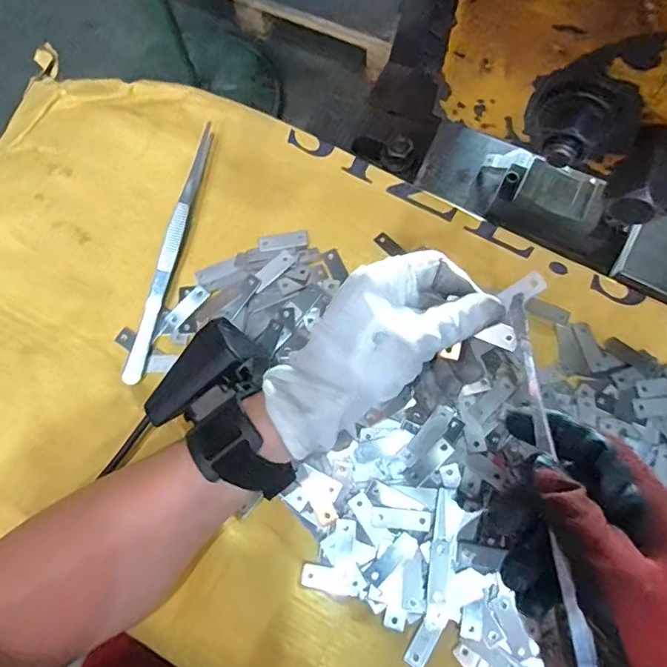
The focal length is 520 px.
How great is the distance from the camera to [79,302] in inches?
14.09

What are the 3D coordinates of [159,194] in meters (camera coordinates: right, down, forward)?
(-0.126, -0.101, 0.375)

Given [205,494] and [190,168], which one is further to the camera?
[190,168]

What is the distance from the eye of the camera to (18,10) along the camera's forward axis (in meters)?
1.33

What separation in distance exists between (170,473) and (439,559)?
0.17 m

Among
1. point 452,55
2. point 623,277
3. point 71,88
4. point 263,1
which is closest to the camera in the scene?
point 452,55

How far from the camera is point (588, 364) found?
1.129 feet

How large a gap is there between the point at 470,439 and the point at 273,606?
0.504 feet

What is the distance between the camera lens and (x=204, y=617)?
0.994 feet

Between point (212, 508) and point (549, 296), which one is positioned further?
point (549, 296)

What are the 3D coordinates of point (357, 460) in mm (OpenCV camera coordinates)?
(15, 81, 326)

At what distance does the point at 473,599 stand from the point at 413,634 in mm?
40

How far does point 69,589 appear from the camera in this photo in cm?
25.7

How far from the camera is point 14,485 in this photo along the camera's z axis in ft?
1.07

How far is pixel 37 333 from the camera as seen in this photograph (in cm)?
34.8

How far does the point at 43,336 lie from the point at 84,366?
0.04 m

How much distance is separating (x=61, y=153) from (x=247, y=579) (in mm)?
321

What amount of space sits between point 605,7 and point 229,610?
0.33 metres

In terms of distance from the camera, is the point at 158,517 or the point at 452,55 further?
the point at 158,517

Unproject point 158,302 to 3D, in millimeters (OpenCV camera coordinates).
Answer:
(-122, -21, 358)

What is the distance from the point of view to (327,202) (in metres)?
0.38

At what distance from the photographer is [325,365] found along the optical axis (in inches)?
10.28

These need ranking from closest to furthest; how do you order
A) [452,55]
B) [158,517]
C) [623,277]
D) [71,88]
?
[452,55] < [158,517] < [623,277] < [71,88]
